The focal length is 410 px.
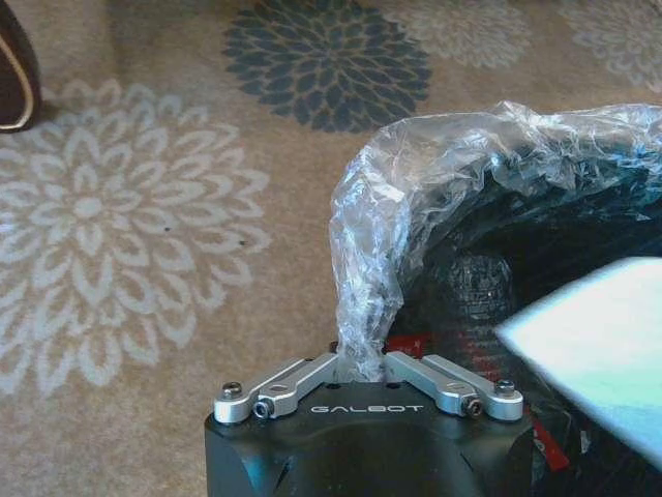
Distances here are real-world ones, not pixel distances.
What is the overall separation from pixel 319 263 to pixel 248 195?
13.8 cm

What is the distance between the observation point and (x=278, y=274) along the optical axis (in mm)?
518

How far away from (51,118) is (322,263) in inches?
16.83

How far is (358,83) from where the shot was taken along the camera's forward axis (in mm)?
712

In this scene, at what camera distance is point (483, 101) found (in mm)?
754

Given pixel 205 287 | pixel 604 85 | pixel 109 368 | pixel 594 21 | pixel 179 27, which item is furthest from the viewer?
pixel 594 21

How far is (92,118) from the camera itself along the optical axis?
0.575 m

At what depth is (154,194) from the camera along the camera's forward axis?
1.764 ft

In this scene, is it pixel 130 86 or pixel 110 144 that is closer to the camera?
pixel 110 144

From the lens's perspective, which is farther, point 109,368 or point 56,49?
point 56,49

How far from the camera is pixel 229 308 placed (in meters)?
0.486

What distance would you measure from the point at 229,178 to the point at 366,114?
0.862 feet

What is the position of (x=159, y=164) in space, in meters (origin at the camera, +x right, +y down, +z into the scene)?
(-0.237, -0.125, 0.560)

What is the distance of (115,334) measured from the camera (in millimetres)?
448

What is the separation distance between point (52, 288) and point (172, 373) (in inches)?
6.69

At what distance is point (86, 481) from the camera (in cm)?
38.3

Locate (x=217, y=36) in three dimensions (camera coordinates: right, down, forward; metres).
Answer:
(-0.198, -0.376, 0.700)

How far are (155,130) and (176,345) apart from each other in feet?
1.044

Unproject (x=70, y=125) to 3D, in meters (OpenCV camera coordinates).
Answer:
(-0.363, -0.179, 0.563)

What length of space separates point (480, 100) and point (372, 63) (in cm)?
21.0

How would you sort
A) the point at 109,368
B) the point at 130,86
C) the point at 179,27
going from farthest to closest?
the point at 179,27 > the point at 130,86 > the point at 109,368

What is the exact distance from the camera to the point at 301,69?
0.701 metres
